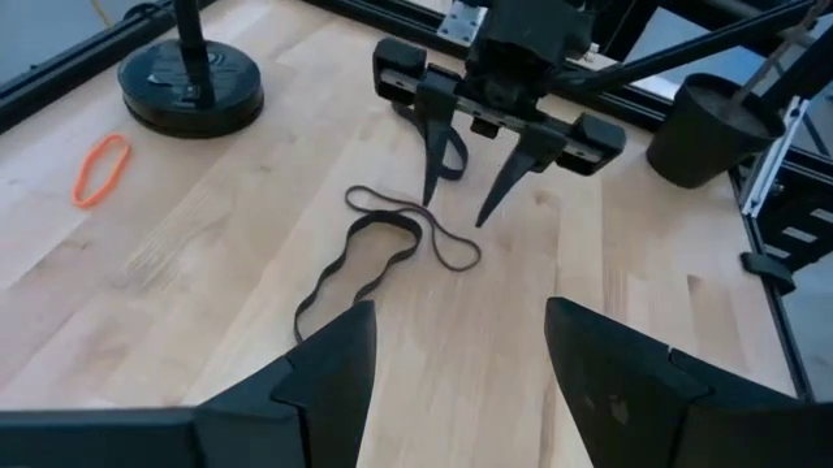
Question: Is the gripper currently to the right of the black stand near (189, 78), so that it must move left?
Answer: yes

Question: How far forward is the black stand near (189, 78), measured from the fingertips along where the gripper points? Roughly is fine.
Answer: ~0.33 meters

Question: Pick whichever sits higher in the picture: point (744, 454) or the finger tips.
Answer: the finger tips

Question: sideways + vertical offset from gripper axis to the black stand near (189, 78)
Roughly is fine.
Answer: left 0.23 meters; up 0.06 meters

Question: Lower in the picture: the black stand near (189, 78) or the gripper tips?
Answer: the gripper tips

